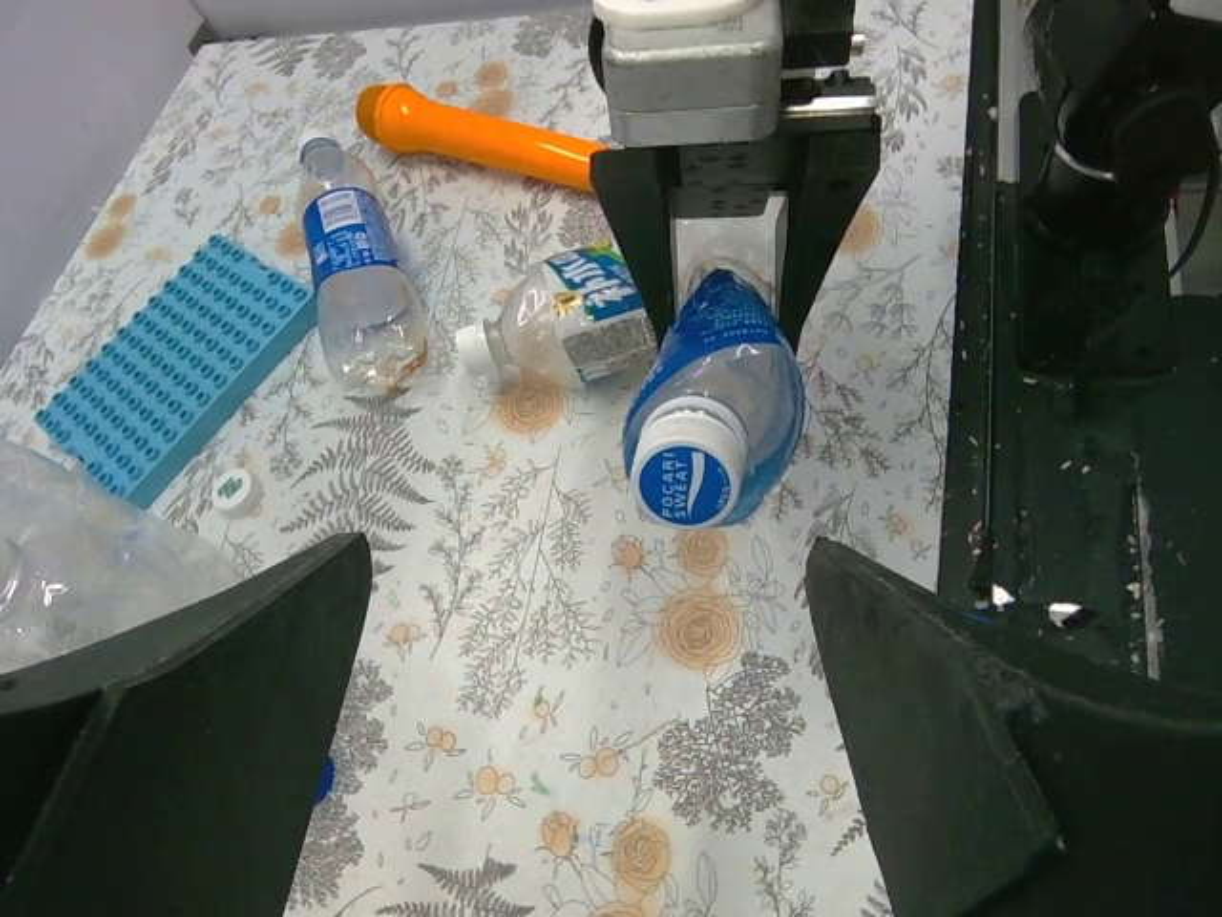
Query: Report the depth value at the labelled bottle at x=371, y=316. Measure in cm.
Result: 45.1 centimeters
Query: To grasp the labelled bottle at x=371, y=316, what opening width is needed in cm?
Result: 5.4 centimeters
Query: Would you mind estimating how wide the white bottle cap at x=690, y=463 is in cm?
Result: 2.9 centimeters
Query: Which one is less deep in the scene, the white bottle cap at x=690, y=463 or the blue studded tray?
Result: The white bottle cap
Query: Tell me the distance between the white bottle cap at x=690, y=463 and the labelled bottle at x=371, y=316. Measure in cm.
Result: 31.3 centimeters
